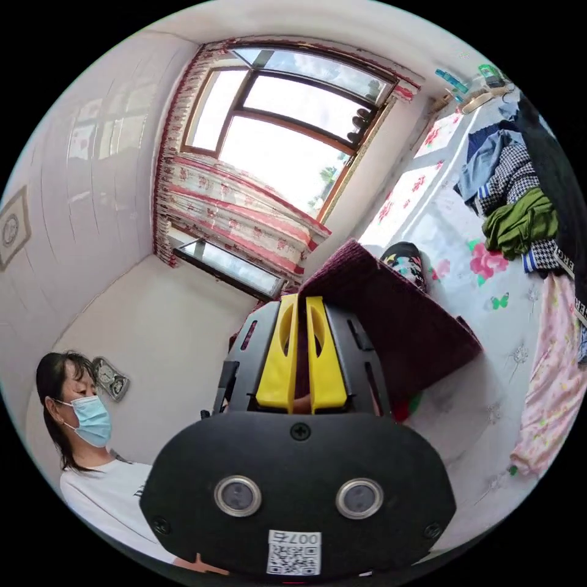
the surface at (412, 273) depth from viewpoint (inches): 17.5
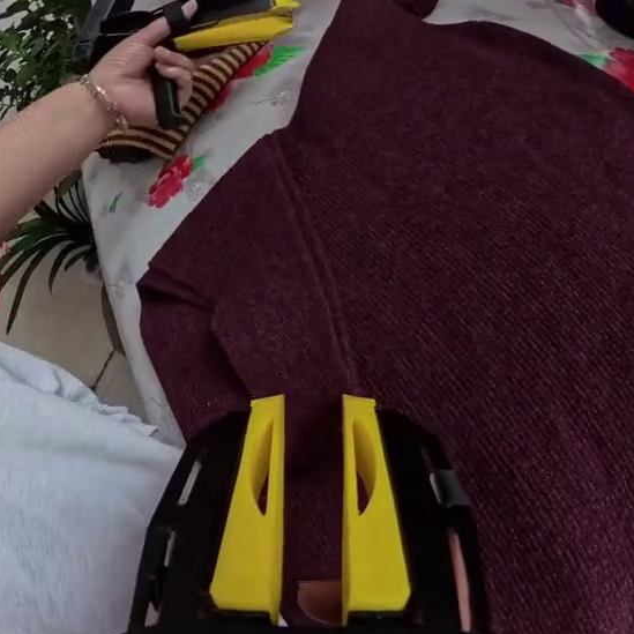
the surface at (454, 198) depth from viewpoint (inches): 6.7
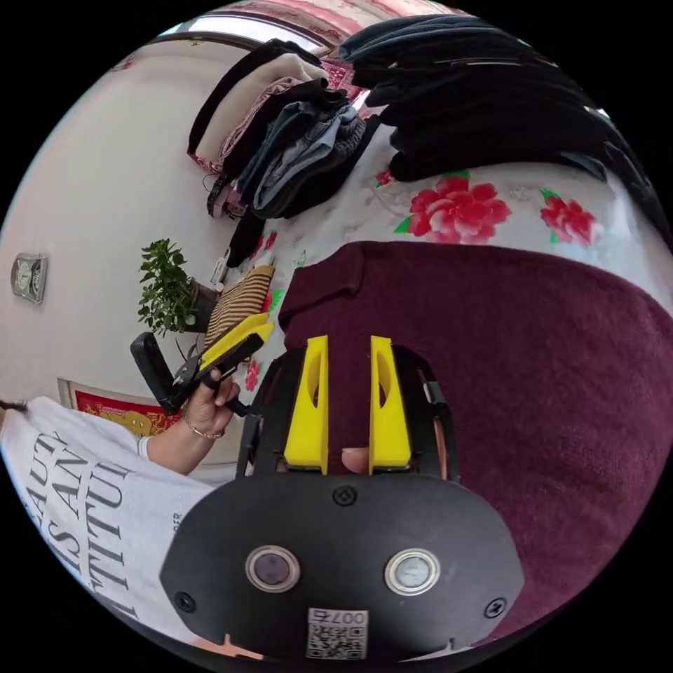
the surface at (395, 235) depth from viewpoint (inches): 9.6
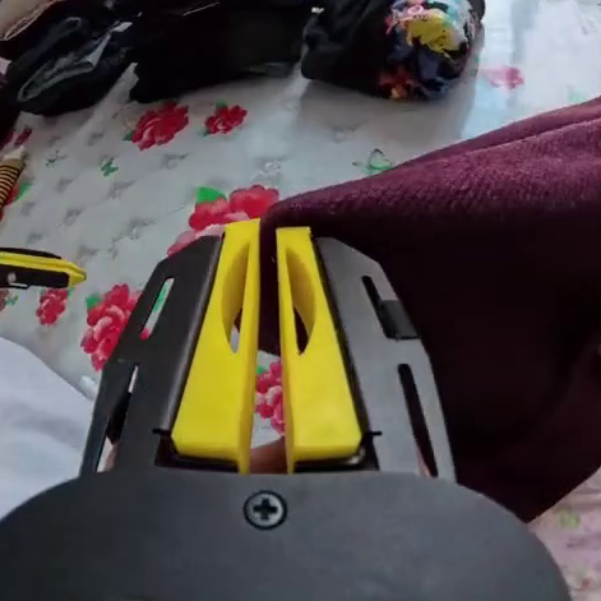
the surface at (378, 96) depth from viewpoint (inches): 18.1
